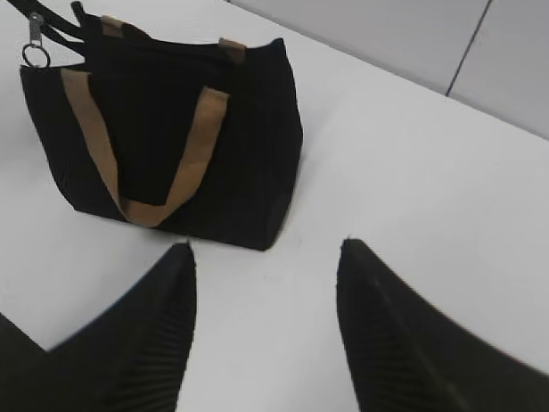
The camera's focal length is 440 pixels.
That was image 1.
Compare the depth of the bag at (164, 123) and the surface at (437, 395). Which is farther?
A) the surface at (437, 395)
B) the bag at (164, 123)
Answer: B
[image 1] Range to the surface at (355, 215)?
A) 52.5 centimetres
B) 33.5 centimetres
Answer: A
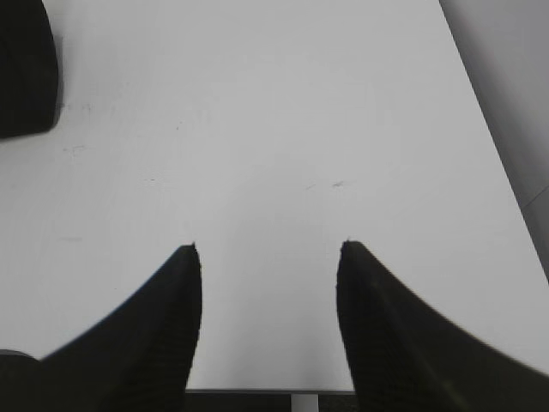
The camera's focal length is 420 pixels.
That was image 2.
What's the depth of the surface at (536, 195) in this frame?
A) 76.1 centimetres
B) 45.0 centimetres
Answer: B
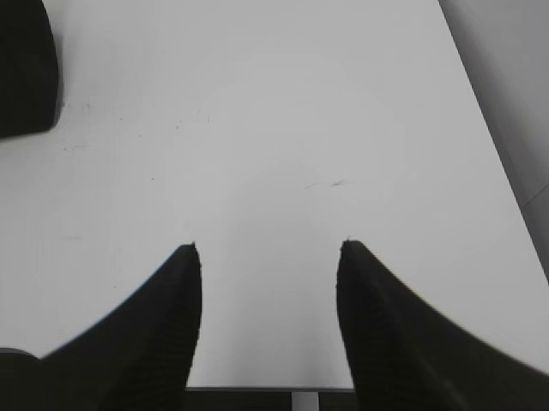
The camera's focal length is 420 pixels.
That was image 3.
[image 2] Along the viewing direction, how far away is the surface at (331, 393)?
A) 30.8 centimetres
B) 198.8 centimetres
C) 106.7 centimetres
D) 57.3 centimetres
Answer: A
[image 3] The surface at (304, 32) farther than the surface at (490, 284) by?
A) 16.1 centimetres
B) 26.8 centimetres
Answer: A
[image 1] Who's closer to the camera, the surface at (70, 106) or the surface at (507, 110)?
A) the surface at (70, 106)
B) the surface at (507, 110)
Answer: A
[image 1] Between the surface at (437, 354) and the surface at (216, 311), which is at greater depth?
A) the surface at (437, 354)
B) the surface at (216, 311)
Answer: B
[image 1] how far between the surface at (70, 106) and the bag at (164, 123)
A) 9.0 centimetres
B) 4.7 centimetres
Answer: A
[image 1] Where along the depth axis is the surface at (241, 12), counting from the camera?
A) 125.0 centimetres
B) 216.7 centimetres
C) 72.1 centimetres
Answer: C
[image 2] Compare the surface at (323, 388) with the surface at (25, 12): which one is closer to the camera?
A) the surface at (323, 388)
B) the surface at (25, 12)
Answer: A
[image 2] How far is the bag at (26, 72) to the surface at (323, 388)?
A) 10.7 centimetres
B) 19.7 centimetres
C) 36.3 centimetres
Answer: C
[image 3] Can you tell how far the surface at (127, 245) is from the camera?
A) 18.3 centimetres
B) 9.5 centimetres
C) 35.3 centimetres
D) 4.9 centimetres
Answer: C
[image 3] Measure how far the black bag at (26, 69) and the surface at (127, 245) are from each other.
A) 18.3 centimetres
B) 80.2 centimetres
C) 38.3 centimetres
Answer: A
